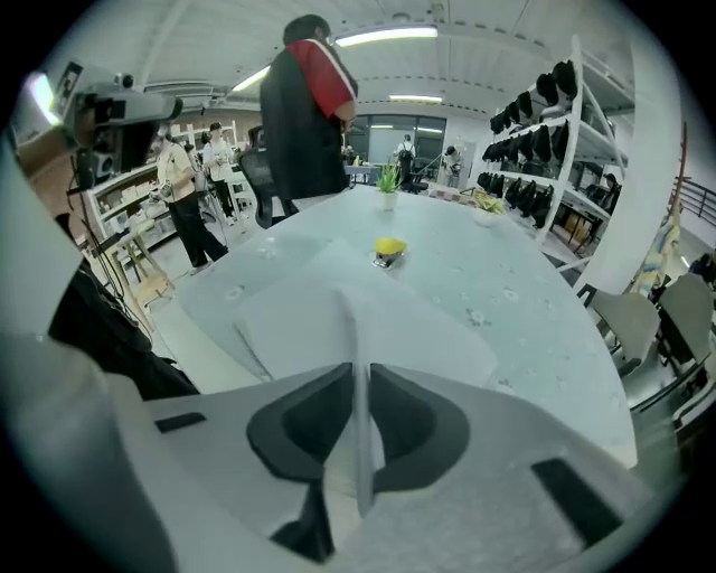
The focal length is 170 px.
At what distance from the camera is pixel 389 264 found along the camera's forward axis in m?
0.212

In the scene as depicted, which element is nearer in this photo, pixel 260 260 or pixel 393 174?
pixel 260 260

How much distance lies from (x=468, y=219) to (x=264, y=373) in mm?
556

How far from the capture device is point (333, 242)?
0.269 m

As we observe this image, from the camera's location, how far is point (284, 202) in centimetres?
117.3

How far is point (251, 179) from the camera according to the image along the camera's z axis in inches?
40.83

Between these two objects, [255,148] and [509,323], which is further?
[255,148]

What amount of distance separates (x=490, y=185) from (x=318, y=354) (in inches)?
98.61

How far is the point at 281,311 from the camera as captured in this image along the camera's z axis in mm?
140

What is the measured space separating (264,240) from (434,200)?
1.940 ft

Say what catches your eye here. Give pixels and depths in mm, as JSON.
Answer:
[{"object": "paper", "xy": [382, 325], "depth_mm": 134}, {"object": "stapler", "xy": [388, 249], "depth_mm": 198}]

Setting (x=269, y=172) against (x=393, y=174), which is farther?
(x=269, y=172)

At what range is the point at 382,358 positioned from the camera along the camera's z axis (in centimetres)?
11.7

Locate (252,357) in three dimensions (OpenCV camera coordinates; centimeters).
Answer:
(-8.6, 6.2, 11.6)

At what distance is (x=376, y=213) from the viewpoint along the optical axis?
0.396 metres

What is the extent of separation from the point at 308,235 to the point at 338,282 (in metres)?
0.161

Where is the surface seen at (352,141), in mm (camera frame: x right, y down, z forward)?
(-217, -4759, 4782)

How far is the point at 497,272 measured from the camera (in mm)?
220
